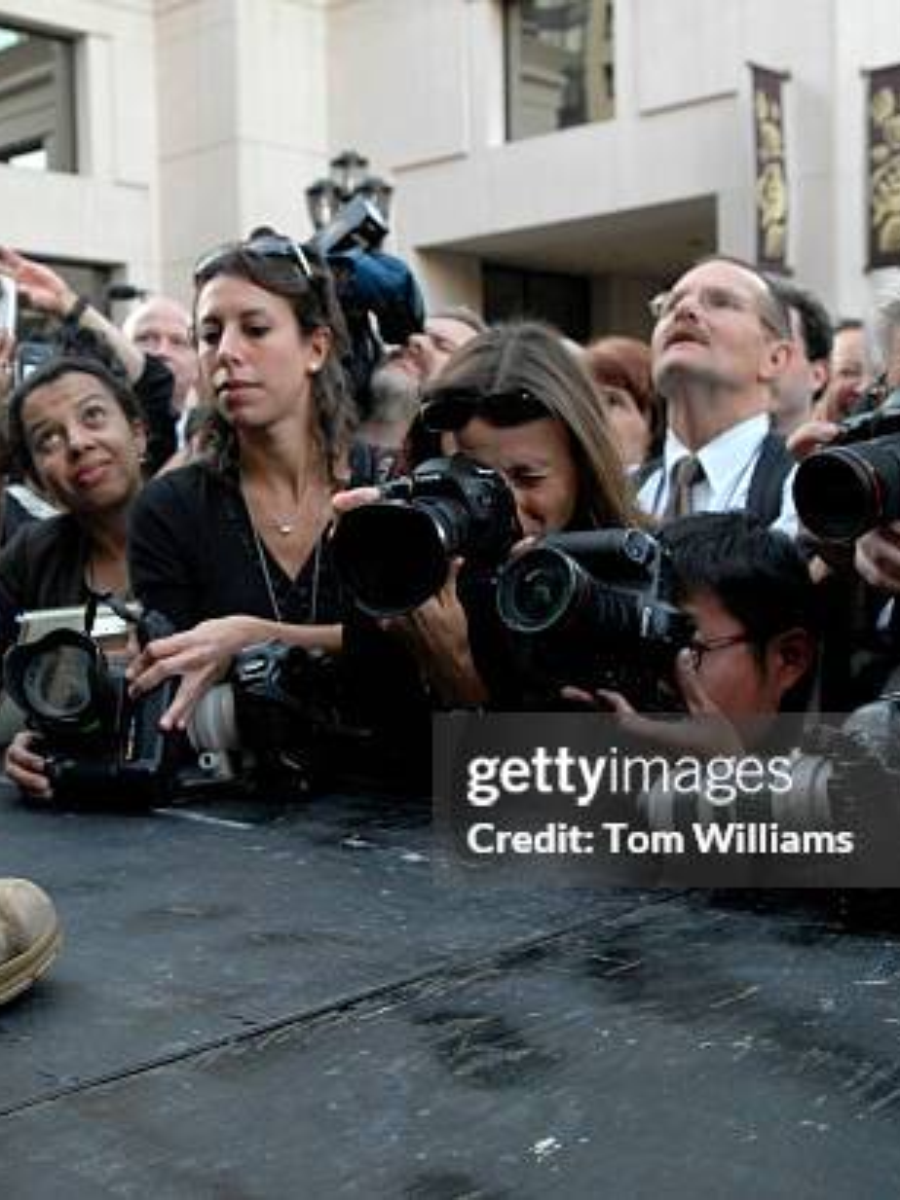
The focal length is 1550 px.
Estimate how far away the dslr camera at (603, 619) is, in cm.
174.1
